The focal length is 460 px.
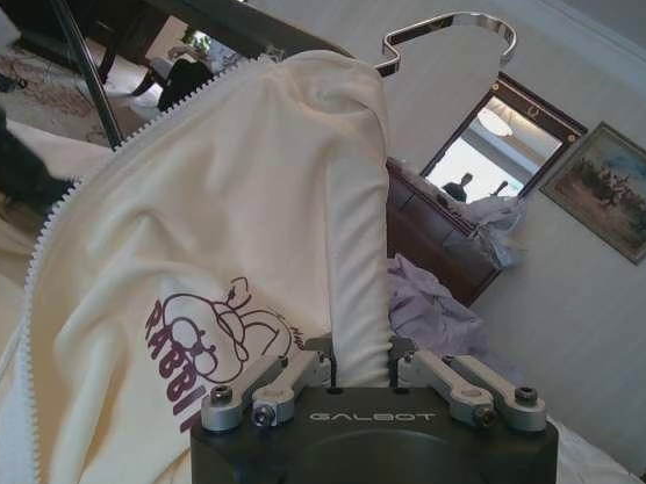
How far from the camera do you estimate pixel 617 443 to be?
9.641ft

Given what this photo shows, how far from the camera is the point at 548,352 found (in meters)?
3.13

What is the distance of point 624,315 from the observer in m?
2.96

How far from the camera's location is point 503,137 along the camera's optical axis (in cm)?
326.5

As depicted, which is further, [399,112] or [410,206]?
[399,112]

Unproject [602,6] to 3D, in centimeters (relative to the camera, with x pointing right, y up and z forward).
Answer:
(179.8, 152.0, 286.0)

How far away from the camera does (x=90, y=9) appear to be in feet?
10.23

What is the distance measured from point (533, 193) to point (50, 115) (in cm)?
303.8

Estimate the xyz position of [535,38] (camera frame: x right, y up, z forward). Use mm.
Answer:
(1542, 1480, 3251)

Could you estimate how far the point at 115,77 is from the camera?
3803 millimetres

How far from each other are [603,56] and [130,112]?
10.999 ft

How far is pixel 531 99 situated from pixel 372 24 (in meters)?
1.44

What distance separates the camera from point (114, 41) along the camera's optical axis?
3.40 metres

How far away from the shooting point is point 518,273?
3235 millimetres

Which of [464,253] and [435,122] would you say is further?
[435,122]

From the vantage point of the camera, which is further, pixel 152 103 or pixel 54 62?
pixel 152 103

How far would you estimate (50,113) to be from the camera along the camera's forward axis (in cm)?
236.6

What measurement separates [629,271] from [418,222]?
144.0 cm

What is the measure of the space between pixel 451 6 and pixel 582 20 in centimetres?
93.6

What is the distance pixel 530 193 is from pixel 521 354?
1.16 metres

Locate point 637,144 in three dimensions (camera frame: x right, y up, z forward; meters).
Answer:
(2.106, 0.655, 2.971)
